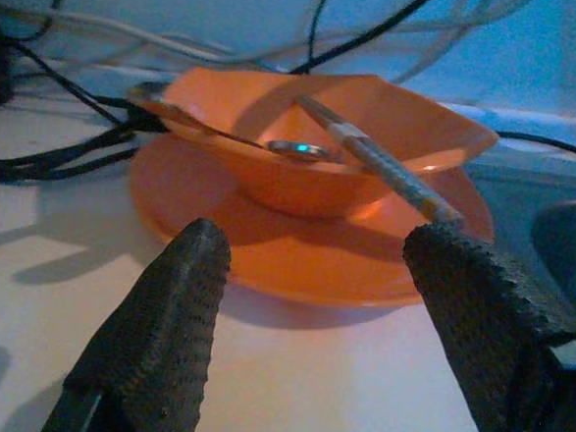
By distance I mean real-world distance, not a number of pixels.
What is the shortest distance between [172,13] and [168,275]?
0.333 m

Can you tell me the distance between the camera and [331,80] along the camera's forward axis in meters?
0.288

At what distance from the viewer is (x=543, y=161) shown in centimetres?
34.8

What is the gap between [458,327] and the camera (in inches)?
3.15

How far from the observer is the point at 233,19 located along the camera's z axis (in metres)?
0.337

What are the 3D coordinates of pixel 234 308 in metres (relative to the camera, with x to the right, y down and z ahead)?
(-0.023, 0.039, 0.167)

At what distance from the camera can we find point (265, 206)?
0.221m

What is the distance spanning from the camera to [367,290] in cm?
17.2

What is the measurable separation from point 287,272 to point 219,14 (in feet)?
0.856

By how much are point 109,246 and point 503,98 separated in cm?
35.4

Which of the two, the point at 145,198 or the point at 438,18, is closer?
the point at 145,198

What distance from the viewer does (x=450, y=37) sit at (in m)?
0.326

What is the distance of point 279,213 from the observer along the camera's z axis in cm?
21.9

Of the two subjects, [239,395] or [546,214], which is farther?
[546,214]

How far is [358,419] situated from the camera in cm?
13.1

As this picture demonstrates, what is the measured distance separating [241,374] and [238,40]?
29.5cm

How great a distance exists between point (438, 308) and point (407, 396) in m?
0.067

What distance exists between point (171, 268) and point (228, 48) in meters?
0.316

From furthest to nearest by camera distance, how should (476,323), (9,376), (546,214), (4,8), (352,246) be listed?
1. (4,8)
2. (546,214)
3. (352,246)
4. (9,376)
5. (476,323)

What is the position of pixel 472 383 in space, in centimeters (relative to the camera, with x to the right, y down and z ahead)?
(3.5, 3.2, 7.4)

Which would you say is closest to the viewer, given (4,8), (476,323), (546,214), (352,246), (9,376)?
(476,323)

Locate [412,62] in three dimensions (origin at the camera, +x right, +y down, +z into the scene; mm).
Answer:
(110, -136, 344)
